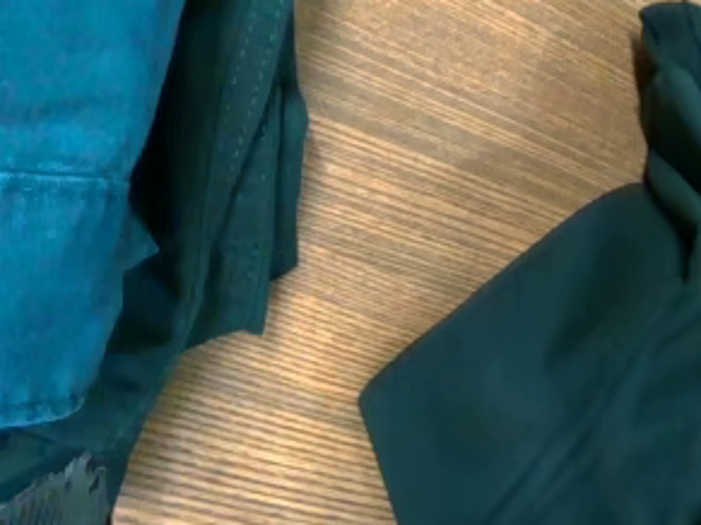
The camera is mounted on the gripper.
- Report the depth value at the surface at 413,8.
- 0.271 metres.
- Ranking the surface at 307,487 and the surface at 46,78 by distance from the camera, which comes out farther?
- The surface at 307,487.
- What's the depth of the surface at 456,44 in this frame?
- 0.275 metres.
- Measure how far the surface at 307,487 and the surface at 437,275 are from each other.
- 0.079 metres.
